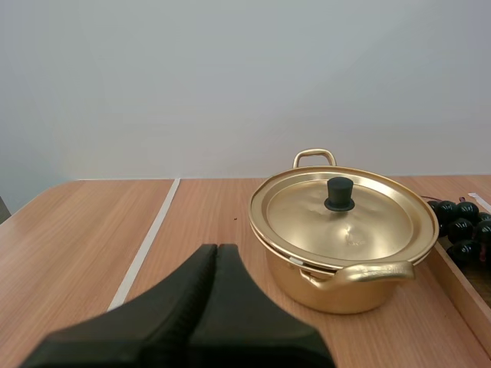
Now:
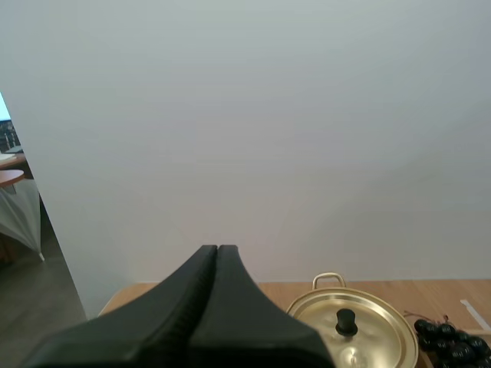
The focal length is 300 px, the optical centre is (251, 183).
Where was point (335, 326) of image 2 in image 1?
[324, 202]
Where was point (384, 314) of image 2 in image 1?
[388, 192]
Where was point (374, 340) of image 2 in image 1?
[377, 217]
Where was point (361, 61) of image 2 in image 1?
out of view
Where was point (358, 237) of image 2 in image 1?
[353, 117]
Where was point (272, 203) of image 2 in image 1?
[245, 66]
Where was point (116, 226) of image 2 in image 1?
[37, 100]
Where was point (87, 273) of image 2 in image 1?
[8, 167]
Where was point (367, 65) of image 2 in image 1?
out of view
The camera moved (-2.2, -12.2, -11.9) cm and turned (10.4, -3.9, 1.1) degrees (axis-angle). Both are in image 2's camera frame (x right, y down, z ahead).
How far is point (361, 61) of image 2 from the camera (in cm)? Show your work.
In image 1: out of view, so can't triangulate
Estimated depth ≈ 45.6 cm
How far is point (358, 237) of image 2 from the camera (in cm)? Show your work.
In image 1: (353, 117)
Lens distortion: small
Corrected for the turn = (353, 117) rotated by (-10.4, 3.9, -1.1) degrees = (373, 169)
Disparity in y = 169 − 237 = -68 px
Pixels from centre = 169 − 183 = -14 px
Depth = (focal length × move down − pixels from centre × move ahead) / disparity = (300 × (-12.2) − (-14) × (-11.9)) / (-68) = (-3660 − 166.6) / (-68) = -3826.6 / (-68) = 56.3 cm
